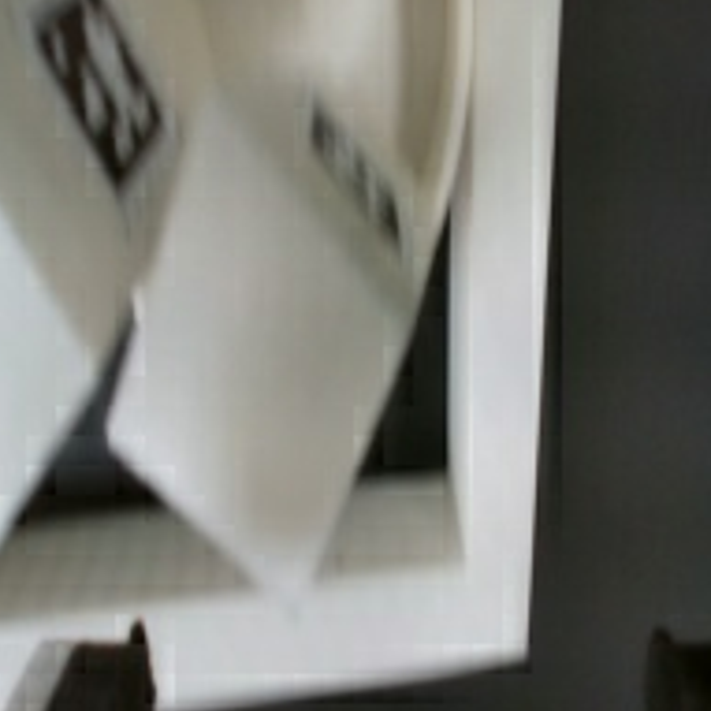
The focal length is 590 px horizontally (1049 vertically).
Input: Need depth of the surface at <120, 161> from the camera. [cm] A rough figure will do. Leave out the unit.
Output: 11
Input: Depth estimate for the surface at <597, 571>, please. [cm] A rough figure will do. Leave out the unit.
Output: 22
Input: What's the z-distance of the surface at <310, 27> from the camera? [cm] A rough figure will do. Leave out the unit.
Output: 16
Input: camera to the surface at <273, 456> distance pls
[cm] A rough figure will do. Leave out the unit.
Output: 10
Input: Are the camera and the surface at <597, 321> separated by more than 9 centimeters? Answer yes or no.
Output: Yes.
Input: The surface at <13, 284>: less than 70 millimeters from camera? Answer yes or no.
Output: No.
